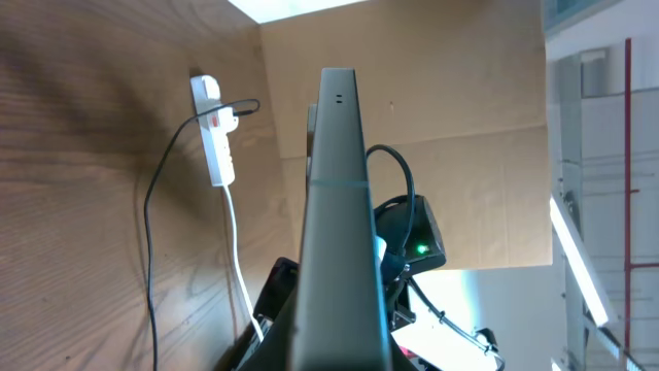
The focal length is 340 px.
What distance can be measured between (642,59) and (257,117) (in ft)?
11.331

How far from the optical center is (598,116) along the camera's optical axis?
291.4 cm

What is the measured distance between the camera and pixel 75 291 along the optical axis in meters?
0.347

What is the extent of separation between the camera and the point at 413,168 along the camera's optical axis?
0.963 m

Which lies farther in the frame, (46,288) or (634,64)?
(634,64)

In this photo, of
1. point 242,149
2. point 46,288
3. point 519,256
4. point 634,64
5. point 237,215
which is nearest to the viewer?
point 46,288

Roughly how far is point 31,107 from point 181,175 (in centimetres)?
23.7

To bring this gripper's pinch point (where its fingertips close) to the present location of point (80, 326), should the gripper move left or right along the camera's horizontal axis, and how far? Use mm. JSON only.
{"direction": "left", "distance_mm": 265}

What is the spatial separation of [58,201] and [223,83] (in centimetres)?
46.3

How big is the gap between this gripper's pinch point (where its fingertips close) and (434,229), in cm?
22.8

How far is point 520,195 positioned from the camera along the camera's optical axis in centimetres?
92.1

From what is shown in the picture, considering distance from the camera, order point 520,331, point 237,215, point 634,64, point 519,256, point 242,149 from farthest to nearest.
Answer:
point 520,331 > point 634,64 > point 519,256 > point 242,149 > point 237,215

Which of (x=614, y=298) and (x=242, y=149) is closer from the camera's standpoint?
(x=242, y=149)

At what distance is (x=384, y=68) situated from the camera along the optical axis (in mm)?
930

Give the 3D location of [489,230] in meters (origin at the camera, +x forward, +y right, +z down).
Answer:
(0.954, 0.450, 0.128)

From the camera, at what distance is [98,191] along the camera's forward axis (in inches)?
15.27

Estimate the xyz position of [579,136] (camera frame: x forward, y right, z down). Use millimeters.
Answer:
(3006, 2241, -445)

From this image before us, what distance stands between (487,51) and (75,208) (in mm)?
935

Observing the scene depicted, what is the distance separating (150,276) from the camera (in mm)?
456

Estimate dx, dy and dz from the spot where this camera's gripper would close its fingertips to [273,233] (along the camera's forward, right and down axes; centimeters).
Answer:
(83.1, -16.2, 9.8)

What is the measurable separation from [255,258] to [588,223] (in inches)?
136.64

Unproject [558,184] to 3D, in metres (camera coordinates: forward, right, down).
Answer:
(3.412, 2.328, -0.006)

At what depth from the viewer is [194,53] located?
624 millimetres

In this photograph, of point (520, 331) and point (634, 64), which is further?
point (520, 331)

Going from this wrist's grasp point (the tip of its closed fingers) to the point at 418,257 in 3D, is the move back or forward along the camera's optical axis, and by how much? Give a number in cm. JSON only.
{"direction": "forward", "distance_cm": 19.6}

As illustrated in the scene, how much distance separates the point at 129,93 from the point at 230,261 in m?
0.365

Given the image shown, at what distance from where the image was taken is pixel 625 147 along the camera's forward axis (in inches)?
115.20
